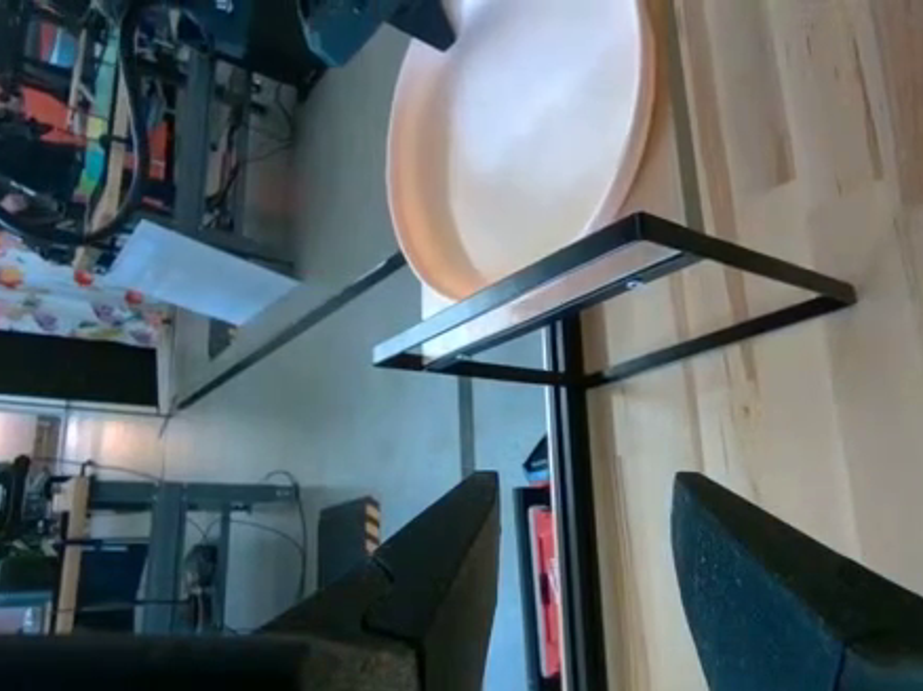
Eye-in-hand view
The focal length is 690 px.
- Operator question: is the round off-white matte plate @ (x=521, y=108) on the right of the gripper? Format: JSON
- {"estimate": false}
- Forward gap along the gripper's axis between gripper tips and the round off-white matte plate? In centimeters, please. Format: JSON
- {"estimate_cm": 29.3}
